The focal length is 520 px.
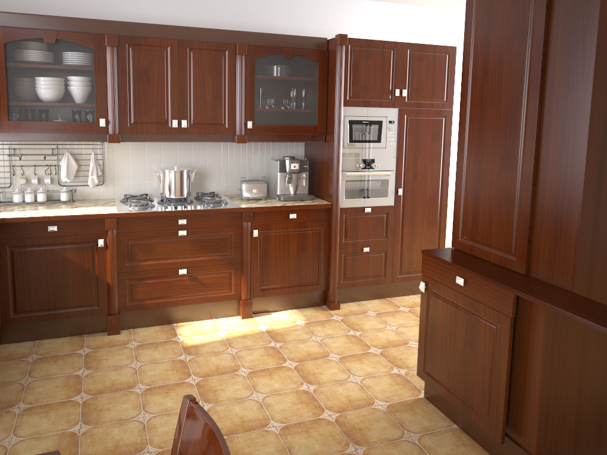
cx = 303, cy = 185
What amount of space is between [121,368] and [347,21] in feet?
10.3

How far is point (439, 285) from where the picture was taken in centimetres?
251

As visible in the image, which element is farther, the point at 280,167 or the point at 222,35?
the point at 280,167

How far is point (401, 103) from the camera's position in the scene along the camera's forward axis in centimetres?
404

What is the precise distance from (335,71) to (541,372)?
2433 mm

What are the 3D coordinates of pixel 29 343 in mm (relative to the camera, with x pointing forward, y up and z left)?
(3289, -991, 1721)

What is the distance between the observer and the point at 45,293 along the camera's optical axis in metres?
3.29

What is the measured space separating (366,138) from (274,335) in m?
1.59

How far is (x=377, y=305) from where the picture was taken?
4085 mm

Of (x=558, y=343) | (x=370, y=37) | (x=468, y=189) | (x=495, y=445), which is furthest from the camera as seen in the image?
(x=370, y=37)

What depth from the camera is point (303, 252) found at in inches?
154

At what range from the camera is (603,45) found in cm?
191

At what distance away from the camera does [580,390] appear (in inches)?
82.9

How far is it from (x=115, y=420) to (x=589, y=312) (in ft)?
6.90

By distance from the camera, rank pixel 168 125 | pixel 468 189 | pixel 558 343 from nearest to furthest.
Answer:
pixel 558 343 < pixel 468 189 < pixel 168 125

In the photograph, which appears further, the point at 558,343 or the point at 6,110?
the point at 6,110

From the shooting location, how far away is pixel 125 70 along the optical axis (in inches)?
134

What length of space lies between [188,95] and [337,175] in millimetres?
1196

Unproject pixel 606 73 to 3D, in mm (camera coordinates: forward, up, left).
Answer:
(1936, 414, -1120)

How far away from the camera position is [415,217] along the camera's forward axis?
4.23 m

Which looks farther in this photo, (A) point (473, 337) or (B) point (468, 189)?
(B) point (468, 189)

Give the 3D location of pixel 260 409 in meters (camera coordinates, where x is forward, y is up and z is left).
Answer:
(2.60, -1.11, 0.21)

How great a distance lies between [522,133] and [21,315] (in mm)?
3059
